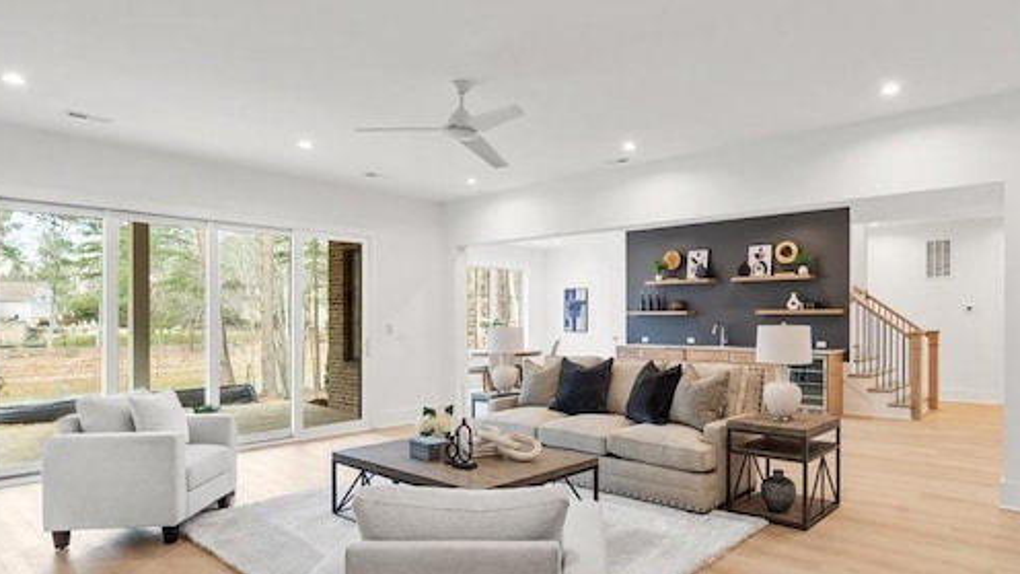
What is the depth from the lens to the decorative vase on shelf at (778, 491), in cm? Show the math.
Edges: (778, 469), (778, 513)
Actual size parallel to the image plane ~ 27.7 cm
Size in pixels = 513 - 469 = 44 px
Focal length ~ 640 px
Distance = focal length * actual size / size in pixels = 640 * 27.7 / 44 = 402.9 cm
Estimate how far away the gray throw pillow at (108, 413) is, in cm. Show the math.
Edges: (76, 415), (131, 413)
Actual size parallel to the image plane ~ 32.6 cm
Size in pixels = sqrt((131 - 76)**2 + (415 - 413)**2) = 55 px
Distance = focal length * actual size / size in pixels = 640 * 32.6 / 55 = 379.3 cm
